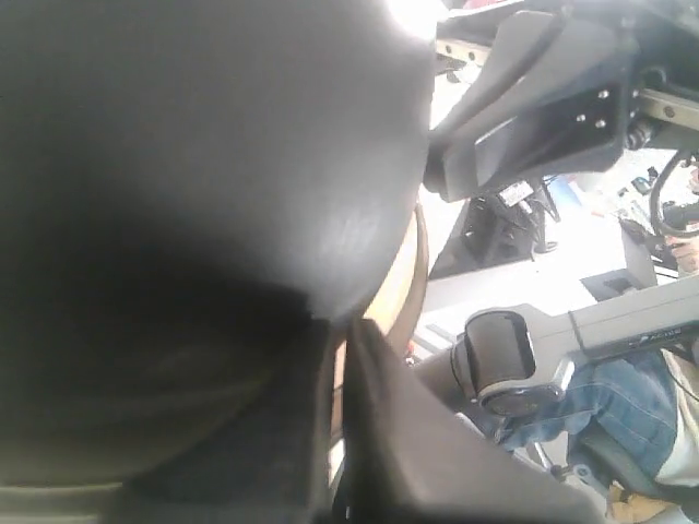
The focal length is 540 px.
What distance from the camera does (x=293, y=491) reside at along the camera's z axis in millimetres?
54

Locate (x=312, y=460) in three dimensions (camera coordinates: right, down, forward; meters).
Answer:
(-0.004, 0.026, 0.063)

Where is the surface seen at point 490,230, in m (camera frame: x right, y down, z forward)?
(0.272, -0.013, 1.020)

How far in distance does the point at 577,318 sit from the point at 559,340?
0.022 metres

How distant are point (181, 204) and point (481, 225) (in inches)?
38.85

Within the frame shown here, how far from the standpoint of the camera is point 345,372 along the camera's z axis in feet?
0.348

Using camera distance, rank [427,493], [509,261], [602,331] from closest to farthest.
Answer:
[427,493] < [602,331] < [509,261]

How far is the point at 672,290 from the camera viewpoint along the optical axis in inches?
16.50

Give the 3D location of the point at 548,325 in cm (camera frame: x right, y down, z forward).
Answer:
(16.2, 7.1, 43.4)

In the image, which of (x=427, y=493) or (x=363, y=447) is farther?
(x=363, y=447)

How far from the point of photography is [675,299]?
1.359 ft

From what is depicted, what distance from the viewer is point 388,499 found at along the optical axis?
0.181ft

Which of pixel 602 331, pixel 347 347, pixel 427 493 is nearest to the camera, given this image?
pixel 427 493

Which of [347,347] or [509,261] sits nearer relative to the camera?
[347,347]

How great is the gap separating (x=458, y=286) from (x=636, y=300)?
496 mm

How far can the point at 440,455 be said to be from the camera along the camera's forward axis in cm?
6.6

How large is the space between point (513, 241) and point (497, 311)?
578 mm

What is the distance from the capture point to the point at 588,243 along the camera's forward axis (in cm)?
96.3

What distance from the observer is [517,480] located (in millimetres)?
59

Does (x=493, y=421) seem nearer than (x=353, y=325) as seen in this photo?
No

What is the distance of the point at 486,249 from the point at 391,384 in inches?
36.70

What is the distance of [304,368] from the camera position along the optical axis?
0.092 metres
